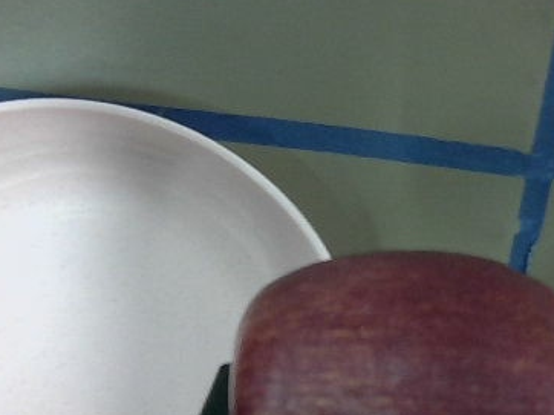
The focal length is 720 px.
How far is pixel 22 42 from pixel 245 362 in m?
0.175

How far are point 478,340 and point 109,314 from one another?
18.5 centimetres

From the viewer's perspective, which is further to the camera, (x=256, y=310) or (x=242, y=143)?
(x=242, y=143)

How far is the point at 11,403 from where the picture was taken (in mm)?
279

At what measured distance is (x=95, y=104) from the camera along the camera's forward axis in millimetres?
231

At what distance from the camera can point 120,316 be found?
27.0 cm

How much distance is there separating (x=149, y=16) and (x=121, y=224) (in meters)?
0.073

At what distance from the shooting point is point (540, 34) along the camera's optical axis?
0.244 metres

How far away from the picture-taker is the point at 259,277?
0.261 metres

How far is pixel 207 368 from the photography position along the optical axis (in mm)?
272

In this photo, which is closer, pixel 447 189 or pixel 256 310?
pixel 256 310

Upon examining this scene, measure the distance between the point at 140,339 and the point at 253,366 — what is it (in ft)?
0.520

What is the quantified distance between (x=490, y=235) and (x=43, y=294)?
165 mm

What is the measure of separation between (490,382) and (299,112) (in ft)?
0.528

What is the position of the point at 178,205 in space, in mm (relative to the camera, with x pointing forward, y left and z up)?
(257, 34, 0)

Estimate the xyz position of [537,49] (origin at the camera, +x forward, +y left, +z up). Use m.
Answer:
(0.245, -0.092, 0.056)

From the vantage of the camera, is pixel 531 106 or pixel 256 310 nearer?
pixel 256 310

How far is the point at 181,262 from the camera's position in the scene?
0.264 meters

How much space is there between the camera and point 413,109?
0.252 meters

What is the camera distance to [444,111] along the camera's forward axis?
251 mm

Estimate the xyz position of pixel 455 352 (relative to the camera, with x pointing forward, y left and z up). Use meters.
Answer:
(0.110, -0.028, -0.023)
